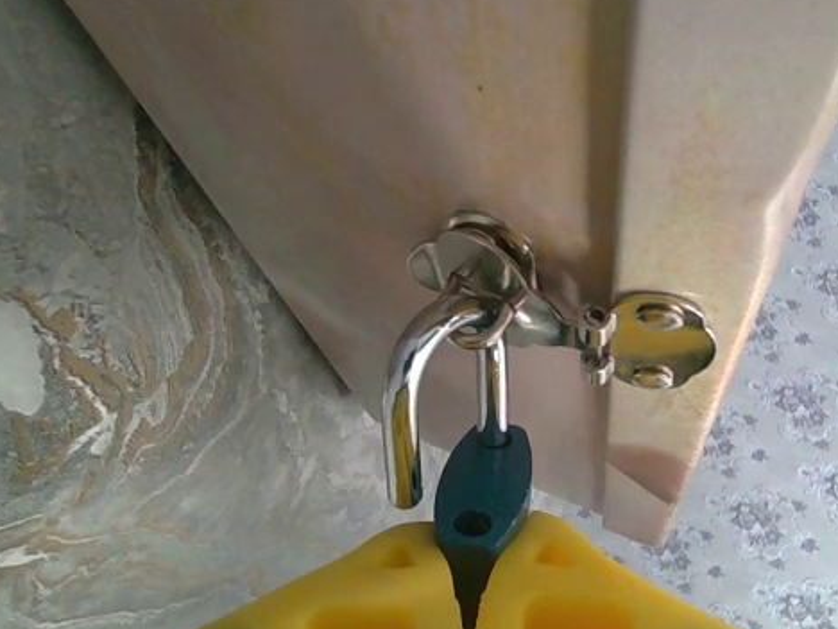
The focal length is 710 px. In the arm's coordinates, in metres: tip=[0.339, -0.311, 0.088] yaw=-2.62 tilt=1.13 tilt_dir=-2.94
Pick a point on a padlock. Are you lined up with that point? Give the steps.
Padlock: at (482, 493)
Spot straight below the gripper: (92, 389)
Offset right in the picture ≈ 0.002 m
Offset up in the picture ≈ 0.016 m, ignoring height (the point only appears below the landing spot because of the viewpoint)
Picture right, in the arm's axes = (cos(yaw), sin(yaw)) = (cos(-2.62), sin(-2.62)) = (-0.867, -0.498)
Picture up, in the arm's axes = (-sin(yaw), cos(yaw)) = (0.498, -0.867)
Move = offset right × picture right + offset up × picture up = 0.002 × (-0.867, -0.498) + 0.016 × (0.498, -0.867) = (0.006, -0.015) m
Goal = tip + move = (0.339, -0.311) + (0.006, -0.015) = (0.345, -0.326) m
Distance to move = √(0.006² + (-0.015)²) = 0.016 m
Lined up (within 0.02 m)? 0.016 < 0.02, so yes
